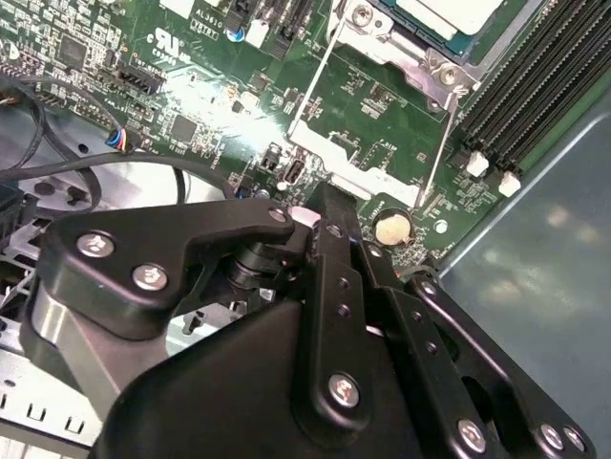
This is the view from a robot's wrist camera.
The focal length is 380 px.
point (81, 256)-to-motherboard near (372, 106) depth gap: 4.5 in
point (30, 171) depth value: 7.3 in
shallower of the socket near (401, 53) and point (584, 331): the socket near (401, 53)
